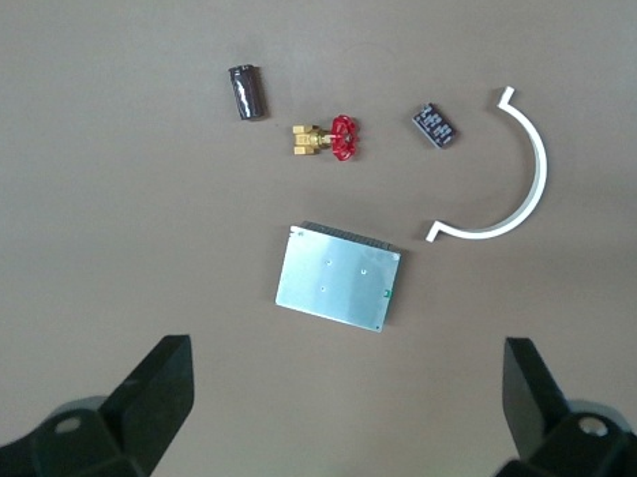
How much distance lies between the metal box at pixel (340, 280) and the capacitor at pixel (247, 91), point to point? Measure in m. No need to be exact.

0.24 m.

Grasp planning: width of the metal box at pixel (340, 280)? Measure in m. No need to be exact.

0.13 m.

